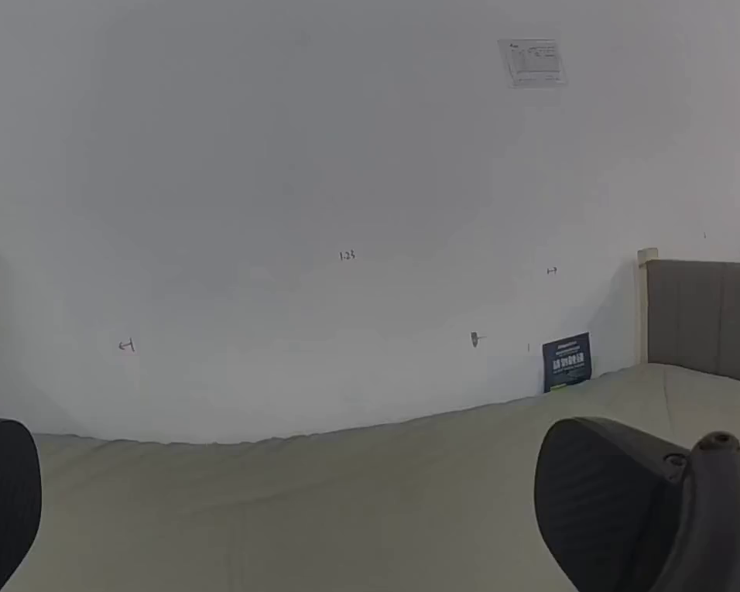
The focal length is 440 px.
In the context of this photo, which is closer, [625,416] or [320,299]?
[625,416]

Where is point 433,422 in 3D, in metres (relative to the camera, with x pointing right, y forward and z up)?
(0.171, 1.143, -0.336)

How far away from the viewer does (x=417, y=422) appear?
1165 millimetres

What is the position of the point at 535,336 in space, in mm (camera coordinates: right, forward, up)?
(498, 1290, -133)

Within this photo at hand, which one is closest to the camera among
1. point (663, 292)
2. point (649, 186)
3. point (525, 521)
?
point (525, 521)

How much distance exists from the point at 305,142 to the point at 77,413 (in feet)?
3.458

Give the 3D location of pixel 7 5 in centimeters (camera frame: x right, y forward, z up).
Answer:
(-120.7, 88.9, 94.2)

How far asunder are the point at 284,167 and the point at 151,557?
959 mm

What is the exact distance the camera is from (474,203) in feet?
3.986

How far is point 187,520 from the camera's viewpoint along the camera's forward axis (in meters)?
0.726

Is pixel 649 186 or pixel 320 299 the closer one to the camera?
pixel 320 299

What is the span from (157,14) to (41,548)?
1.383 metres

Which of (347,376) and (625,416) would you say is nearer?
(625,416)

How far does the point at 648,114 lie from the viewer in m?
1.288

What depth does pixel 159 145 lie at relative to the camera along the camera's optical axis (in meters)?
1.057

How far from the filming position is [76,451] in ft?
3.115

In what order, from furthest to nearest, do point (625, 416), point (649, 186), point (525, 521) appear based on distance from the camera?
1. point (649, 186)
2. point (625, 416)
3. point (525, 521)

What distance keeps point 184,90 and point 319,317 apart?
74.0 centimetres

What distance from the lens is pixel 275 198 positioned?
3.693 ft

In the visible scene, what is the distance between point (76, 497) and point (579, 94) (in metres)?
1.748

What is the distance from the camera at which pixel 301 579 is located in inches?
23.15

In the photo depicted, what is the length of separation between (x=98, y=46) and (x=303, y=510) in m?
1.347

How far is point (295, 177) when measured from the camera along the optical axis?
1.127 m
